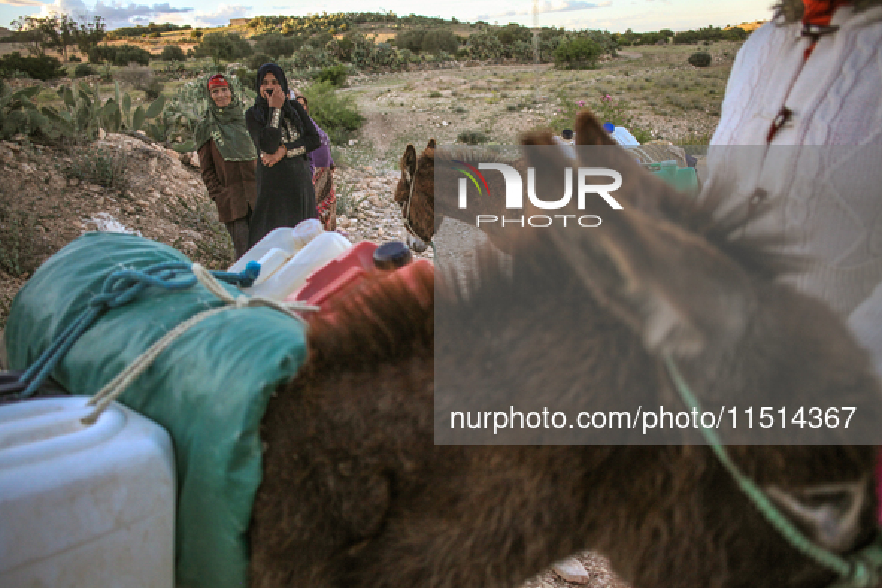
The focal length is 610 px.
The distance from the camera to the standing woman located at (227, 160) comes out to 467.0 cm.
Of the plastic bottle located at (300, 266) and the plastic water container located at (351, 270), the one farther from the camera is the plastic bottle.
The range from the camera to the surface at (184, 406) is 103.6 cm.
